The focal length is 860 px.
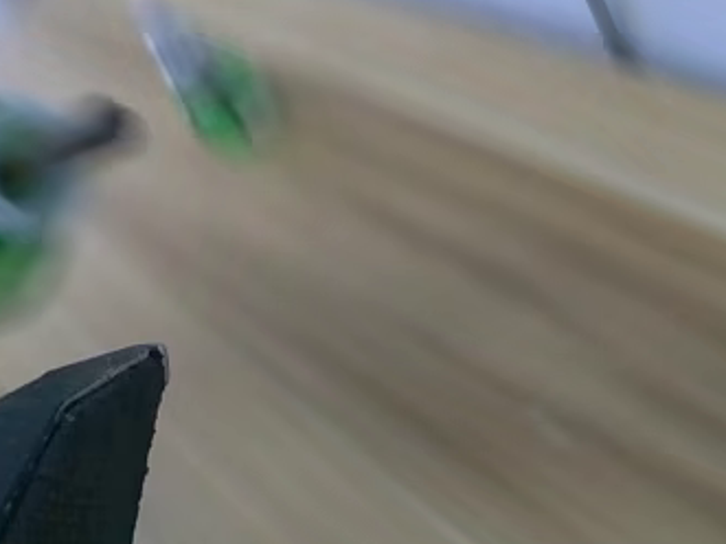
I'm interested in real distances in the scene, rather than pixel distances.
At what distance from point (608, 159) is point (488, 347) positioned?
0.314 feet

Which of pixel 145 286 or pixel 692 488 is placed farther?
pixel 145 286

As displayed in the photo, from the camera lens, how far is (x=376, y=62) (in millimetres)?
466

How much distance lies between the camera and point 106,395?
0.087 meters

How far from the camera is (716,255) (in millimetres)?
309

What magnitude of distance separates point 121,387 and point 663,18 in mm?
373

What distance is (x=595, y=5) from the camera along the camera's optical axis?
1.401 ft

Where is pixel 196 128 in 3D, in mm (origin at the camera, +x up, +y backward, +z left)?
(86, -516, 99)

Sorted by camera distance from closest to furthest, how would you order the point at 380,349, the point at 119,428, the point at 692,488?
the point at 119,428 < the point at 692,488 < the point at 380,349

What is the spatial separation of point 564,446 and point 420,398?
6.6 centimetres

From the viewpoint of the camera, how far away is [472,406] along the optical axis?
13.08 inches

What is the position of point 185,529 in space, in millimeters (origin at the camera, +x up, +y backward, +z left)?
(-114, -377, 78)

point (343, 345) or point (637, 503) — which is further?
point (343, 345)

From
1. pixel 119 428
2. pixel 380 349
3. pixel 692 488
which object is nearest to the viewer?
pixel 119 428

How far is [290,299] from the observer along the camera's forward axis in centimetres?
41.3

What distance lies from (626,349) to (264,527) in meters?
0.165

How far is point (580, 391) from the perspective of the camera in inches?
12.26

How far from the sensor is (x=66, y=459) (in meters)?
0.075

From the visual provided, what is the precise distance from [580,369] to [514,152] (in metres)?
0.114

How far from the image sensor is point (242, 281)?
0.436 metres

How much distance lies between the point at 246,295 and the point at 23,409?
0.351 metres

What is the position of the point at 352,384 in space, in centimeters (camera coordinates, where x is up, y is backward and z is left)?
(-4.9, -36.8, 0.4)

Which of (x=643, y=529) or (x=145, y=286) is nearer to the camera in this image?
(x=643, y=529)
